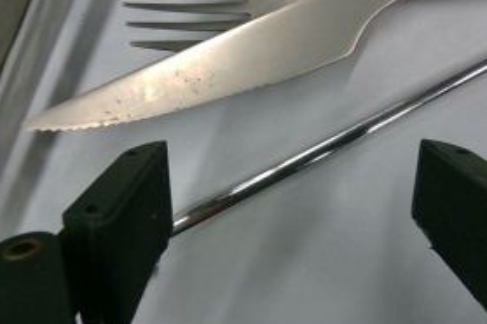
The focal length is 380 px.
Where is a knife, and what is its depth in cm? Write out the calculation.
Location: (302, 37)
Edge pixels: (281, 10), (307, 71)
Span in pixels = √((307 − 281)² + (71 − 10)²) = 66 px
True span ≈ 1.9 cm
Distance = focal length × true span / span in pixels = 380 × 1.9 / 66 = 10.9 cm
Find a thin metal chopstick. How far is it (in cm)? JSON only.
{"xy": [234, 194], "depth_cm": 13.0}
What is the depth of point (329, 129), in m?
0.128
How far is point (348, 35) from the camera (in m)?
0.111
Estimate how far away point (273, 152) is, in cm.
12.9
